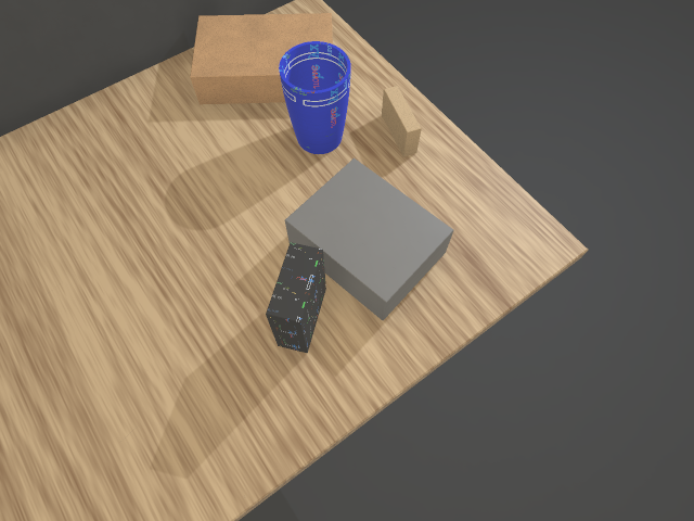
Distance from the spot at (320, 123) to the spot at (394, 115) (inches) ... 5.0
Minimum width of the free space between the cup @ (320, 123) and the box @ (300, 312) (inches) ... 8.3
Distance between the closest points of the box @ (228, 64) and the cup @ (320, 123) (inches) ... 1.2
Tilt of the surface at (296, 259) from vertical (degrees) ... 90
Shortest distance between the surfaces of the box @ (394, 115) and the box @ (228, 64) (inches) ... 3.3
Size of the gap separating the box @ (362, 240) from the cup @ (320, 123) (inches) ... 2.5
